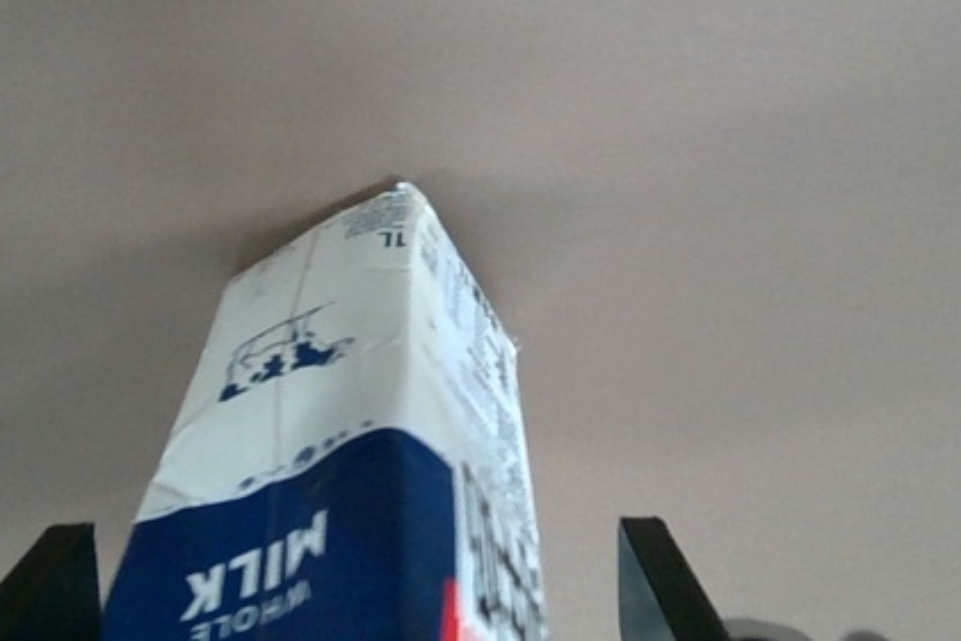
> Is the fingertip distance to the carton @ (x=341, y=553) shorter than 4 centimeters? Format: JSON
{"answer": true}
